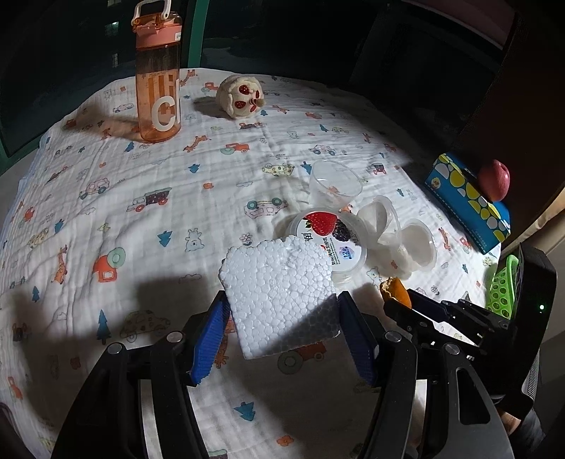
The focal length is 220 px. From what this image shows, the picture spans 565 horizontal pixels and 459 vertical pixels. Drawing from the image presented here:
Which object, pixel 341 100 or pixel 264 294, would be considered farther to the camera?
pixel 341 100

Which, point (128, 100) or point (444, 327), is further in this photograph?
point (128, 100)

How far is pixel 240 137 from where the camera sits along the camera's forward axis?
328 mm

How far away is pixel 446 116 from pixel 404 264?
0.628 m

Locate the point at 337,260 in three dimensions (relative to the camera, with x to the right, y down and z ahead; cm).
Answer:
(5.6, 2.0, 21.3)

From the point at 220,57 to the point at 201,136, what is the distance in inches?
12.64

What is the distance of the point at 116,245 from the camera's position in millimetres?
181

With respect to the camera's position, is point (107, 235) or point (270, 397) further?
point (107, 235)

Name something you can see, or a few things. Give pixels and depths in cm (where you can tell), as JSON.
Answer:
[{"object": "white foam block", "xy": [279, 293], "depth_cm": 11.0}, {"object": "red apple", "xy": [494, 180]}]

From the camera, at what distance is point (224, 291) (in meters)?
0.112

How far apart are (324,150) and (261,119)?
5.48 inches

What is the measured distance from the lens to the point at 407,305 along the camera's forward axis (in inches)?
7.07

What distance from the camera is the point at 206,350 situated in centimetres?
7.8

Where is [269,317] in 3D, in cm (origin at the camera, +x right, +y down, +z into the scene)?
(-0.6, 3.9, 10.5)

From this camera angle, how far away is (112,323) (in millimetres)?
141

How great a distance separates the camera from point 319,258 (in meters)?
0.123

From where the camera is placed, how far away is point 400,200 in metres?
0.333

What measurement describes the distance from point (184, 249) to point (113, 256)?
0.081 metres
